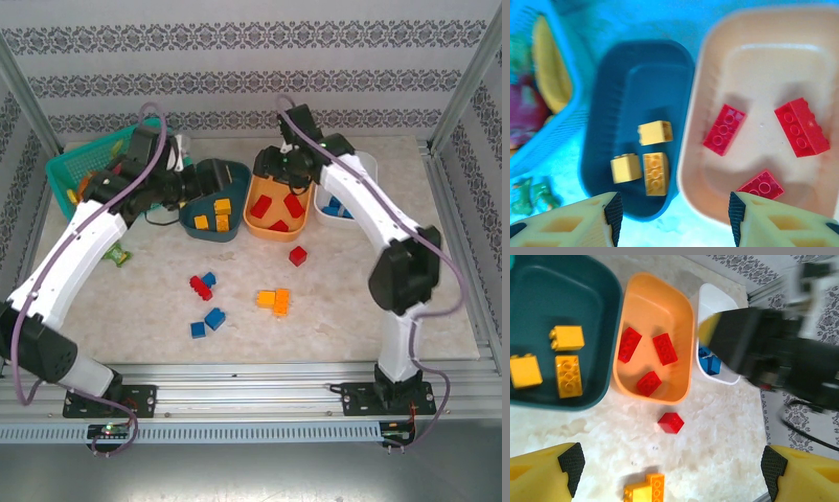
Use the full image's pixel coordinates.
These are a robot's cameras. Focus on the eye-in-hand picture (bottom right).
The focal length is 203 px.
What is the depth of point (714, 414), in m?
0.538
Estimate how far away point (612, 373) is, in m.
0.319
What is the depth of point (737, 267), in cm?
62.2
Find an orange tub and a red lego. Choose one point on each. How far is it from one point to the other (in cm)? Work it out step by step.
Orange tub: at (687, 347), depth ≈ 43.7 cm
Red lego: at (670, 421), depth ≈ 40.3 cm
Gap across the image ≈ 15.7 cm
Depth gap = 43.7 − 40.3 = 3.4 cm
Straight-line distance = √(gap across the image² + depth gap²) = √(15.7² + 3.4²) = 16.1 cm
